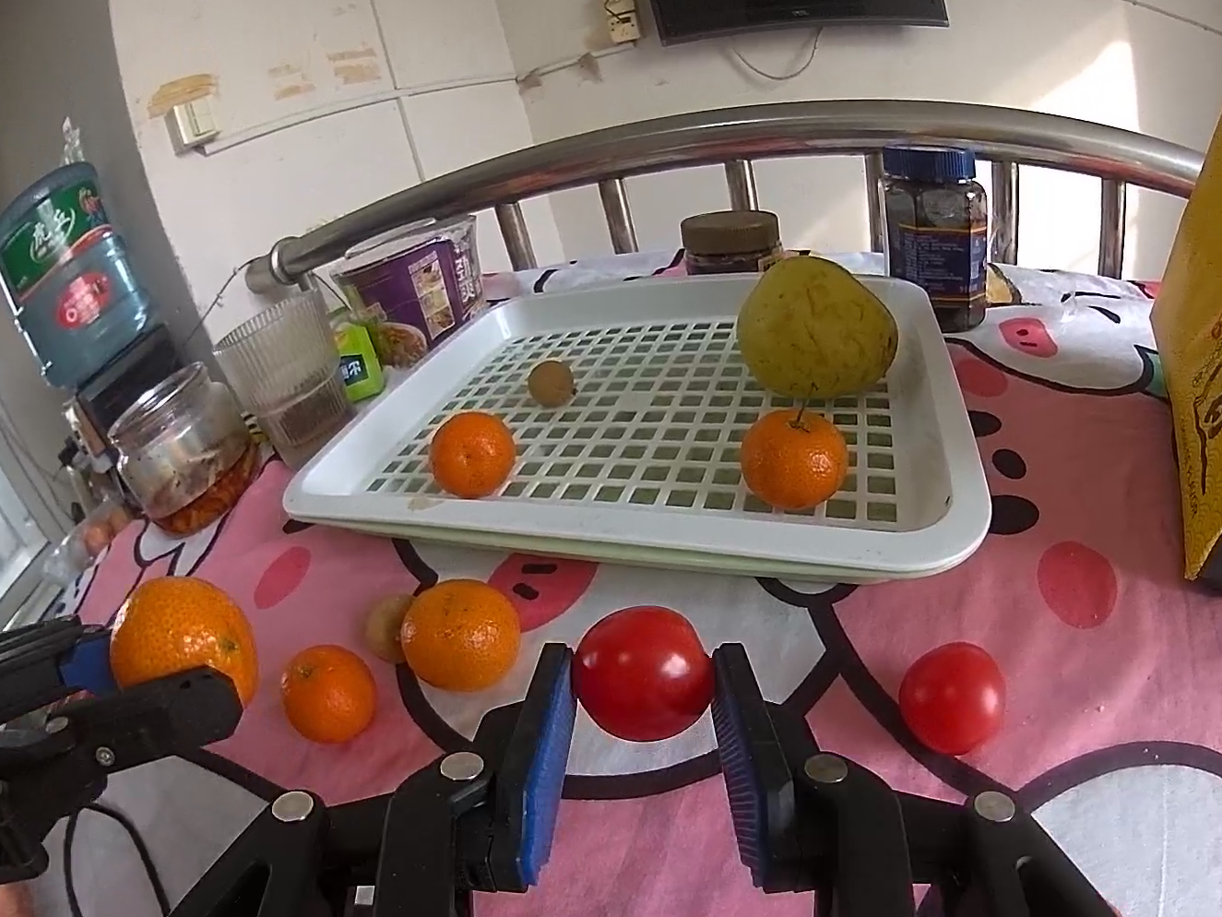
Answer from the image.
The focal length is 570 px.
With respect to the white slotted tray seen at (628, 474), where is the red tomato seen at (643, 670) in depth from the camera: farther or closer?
closer
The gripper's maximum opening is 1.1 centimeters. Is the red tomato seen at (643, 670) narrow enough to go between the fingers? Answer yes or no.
no
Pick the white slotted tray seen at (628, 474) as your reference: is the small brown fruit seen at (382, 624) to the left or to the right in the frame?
left
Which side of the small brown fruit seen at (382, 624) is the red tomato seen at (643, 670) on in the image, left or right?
right
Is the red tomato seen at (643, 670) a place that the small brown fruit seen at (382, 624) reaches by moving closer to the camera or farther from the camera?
closer
